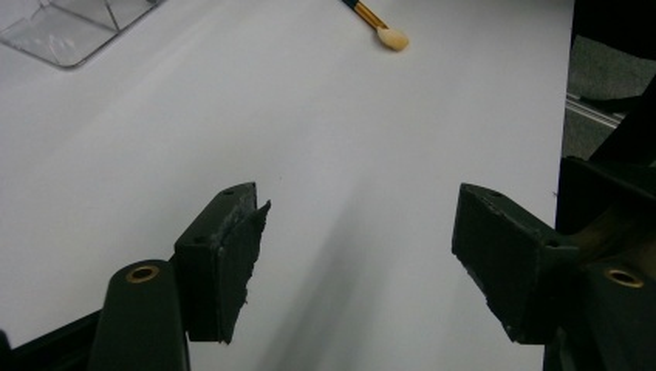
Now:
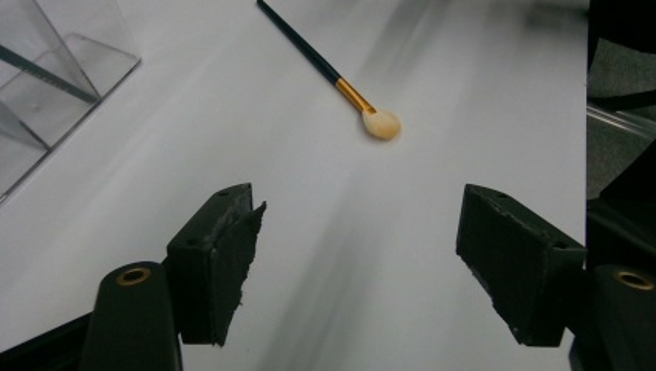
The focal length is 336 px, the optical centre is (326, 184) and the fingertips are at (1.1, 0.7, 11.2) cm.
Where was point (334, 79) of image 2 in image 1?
[353, 3]
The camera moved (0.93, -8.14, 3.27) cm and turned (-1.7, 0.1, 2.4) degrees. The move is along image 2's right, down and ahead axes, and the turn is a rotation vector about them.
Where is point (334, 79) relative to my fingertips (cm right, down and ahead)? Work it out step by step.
In image 1: (353, 3)
Lens distortion: small
Without the rotation = (353, 3) rotated by (1.7, -0.1, -2.4) degrees = (345, -11)
Disparity in y = -11 - 79 = -90 px
Pixels from centre = -11 - 184 = -195 px
Depth = (focal length · move down - pixels from centre · move ahead) / disparity = (336 · (-8.14) - (-195) · 3.27) / (-90) = (-2735.04 - (-637.65)) / (-90) = -2097.39 / (-90) = 23.3 cm
Right of the camera = (x - centre x) · depth / focal length = (334 - 326) · 23.3 / 336 = 0.6 cm
Down from the camera = (y - centre y) · depth / focal length = (79 - 184) · 23.3 / 336 = -7.3 cm
Offset = (right, down, depth) - fingertips = (0.6, -7.3, 23.3) - (1.1, 0.7, 11.2) = (-0.5, -8.0, 12.1) cm
Between the fingers? no
